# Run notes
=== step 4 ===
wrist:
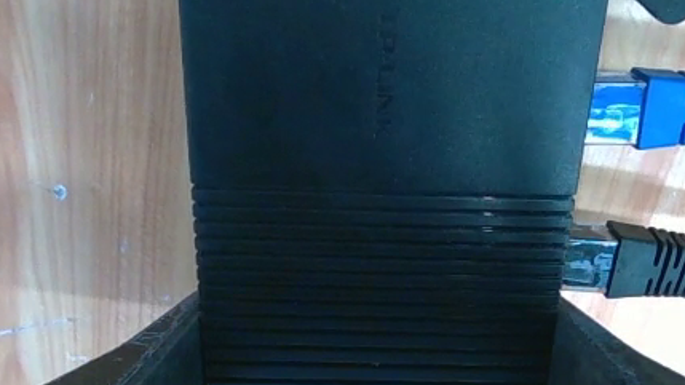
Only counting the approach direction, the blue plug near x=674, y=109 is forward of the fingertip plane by 1.2 centimeters.
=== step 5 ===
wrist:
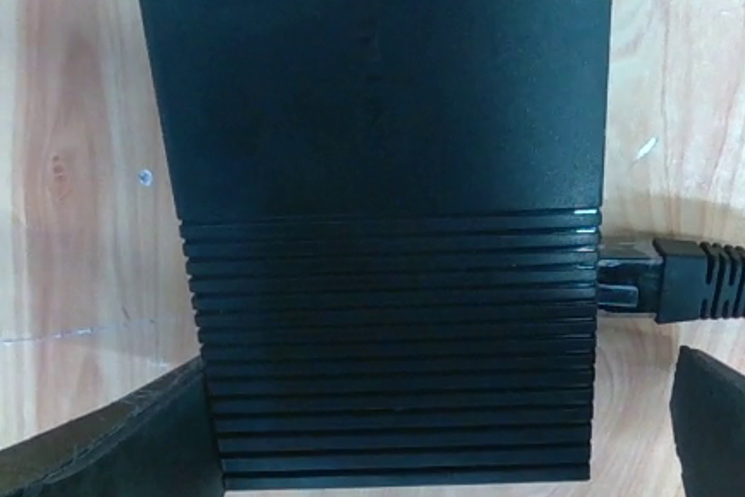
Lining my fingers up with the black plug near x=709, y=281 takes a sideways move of 4.5 centimeters right.
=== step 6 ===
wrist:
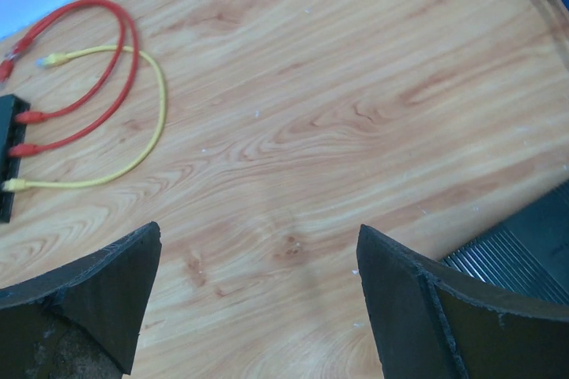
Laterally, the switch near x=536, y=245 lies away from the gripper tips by 18.1 centimeters right.
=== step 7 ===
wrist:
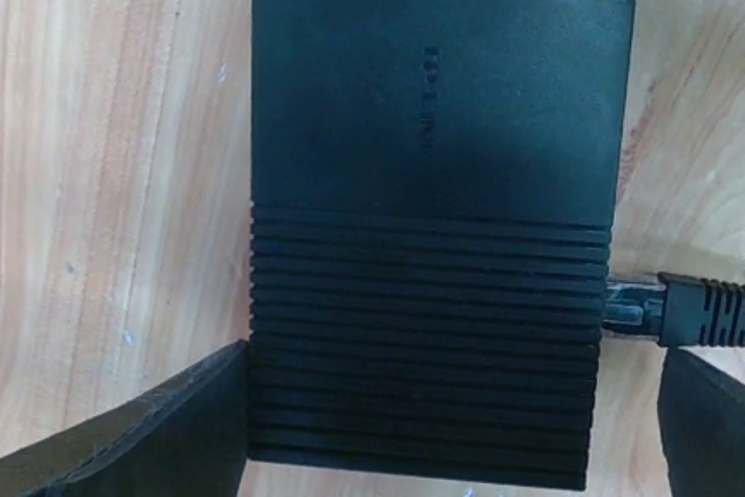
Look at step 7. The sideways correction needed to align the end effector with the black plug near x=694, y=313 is 4.8 centimeters right.
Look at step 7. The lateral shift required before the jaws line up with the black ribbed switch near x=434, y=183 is 0.4 centimeters left.
